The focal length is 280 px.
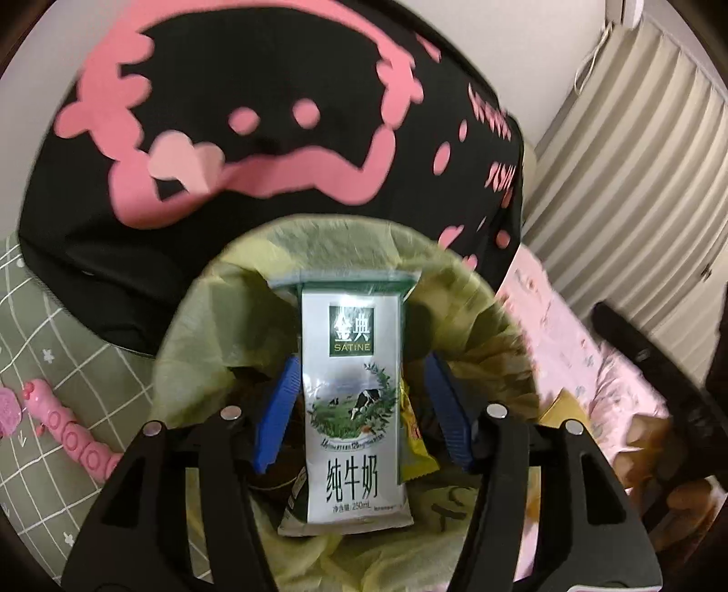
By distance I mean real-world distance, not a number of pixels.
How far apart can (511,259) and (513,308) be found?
0.17 meters

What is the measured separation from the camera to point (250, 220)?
20.1cm

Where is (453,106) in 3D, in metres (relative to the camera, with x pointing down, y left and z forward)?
(-0.247, -0.124, 0.299)

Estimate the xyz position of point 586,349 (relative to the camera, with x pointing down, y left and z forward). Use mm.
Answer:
(285, -1124, 1035)

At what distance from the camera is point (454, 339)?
0.20m

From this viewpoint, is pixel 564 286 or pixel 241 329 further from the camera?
pixel 564 286

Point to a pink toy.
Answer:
(68, 424)

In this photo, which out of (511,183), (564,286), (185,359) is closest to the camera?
(185,359)

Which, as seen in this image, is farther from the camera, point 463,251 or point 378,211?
point 463,251

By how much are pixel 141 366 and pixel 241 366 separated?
0.12 metres

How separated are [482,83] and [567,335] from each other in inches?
44.42

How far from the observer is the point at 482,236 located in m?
0.76

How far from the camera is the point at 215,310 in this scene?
0.12 m

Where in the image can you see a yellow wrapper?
(417, 437)

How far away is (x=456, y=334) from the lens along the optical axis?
0.647 ft

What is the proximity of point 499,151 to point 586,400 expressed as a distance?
1.05 m

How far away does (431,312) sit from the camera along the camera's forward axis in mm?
211

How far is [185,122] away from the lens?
0.442ft

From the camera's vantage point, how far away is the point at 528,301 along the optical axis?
0.91m

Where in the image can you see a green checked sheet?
[55, 319]

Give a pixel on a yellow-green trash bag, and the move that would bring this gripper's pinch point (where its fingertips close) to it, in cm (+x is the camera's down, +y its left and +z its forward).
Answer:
(205, 328), offset (-1.8, 7.2, -1.5)
